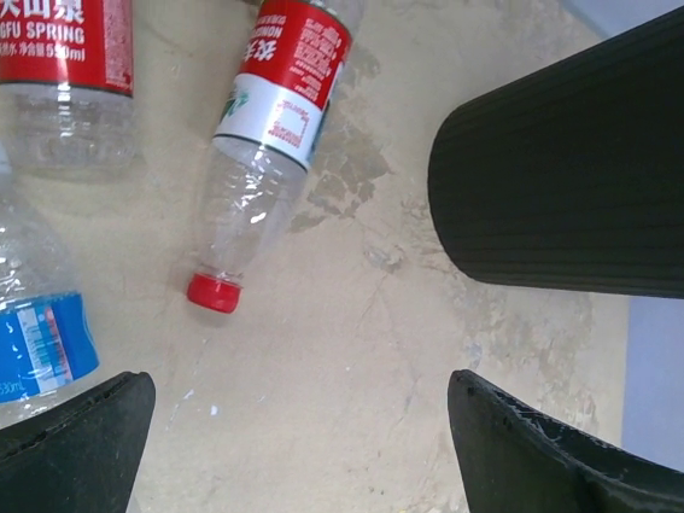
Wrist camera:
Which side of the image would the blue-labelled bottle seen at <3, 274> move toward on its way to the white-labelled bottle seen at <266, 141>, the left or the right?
Right.

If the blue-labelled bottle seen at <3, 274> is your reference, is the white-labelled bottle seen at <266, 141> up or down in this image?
Up.

